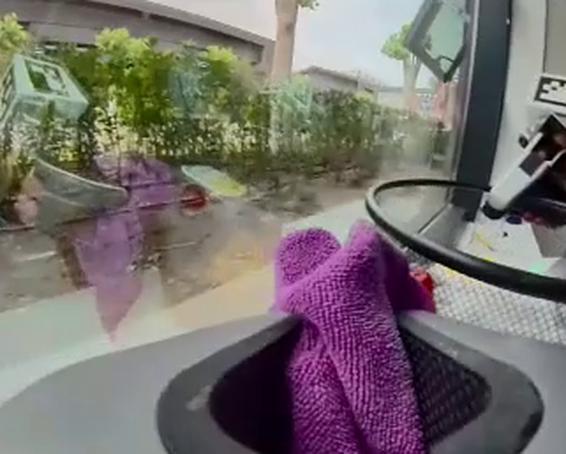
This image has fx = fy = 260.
- For my depth test, please say which of the spot at (536, 166) and the spot at (489, 172) is the farther object.
- The spot at (489, 172).
- Range to the spot at (524, 87)? Answer in m. A rough figure will do.
- 1.08m.
- What distance separates the spot at (461, 96) from the camera? Answer in m. A rough figure will do.
- 0.75m.
